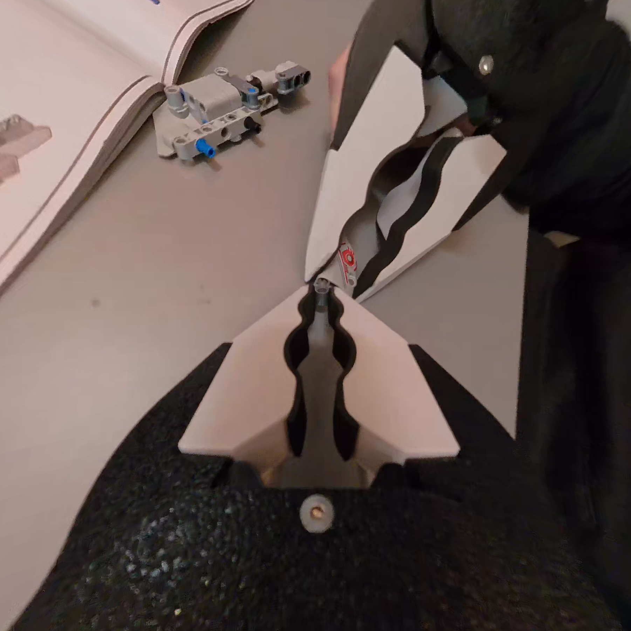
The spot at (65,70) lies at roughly 128 millimeters from the camera.
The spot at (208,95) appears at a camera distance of 149 millimeters.
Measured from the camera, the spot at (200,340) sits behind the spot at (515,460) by 75 millimeters.
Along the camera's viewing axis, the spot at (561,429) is 190 millimeters out.
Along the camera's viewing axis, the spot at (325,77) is 203 millimeters out.
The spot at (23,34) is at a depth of 125 millimeters.
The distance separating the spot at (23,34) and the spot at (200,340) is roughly 150 millimeters.
